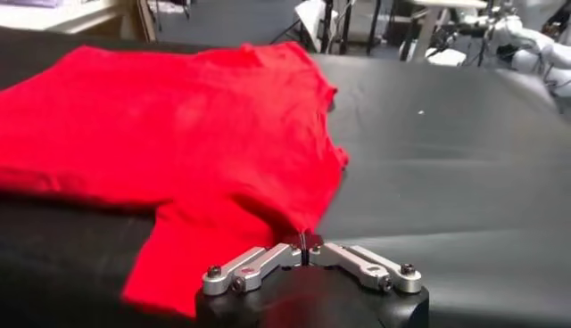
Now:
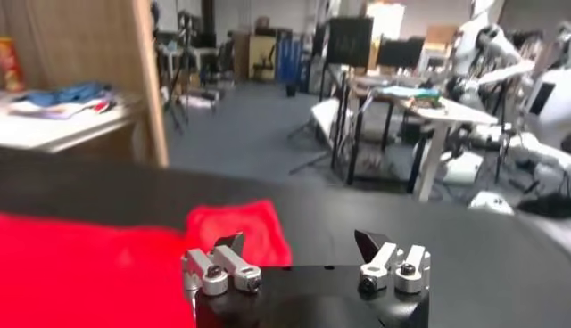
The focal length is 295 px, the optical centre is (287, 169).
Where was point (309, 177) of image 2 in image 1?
hidden
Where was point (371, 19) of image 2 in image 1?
out of view
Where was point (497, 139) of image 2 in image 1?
[484, 22]
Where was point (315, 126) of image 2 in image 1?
[299, 29]
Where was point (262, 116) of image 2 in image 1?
[241, 21]
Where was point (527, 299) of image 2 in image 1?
[495, 114]
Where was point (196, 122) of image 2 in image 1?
[171, 27]
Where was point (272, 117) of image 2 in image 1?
[252, 21]
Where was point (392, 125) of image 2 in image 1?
[378, 26]
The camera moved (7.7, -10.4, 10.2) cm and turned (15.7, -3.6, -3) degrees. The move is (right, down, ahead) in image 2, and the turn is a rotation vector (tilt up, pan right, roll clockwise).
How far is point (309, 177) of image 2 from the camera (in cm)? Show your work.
Same point in image 1: hidden, so can't triangulate
Depth by eye ≈ 246.5 cm
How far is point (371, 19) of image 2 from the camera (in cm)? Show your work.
Same point in image 1: out of view, so can't triangulate
Depth by eye ≈ 185.6 cm
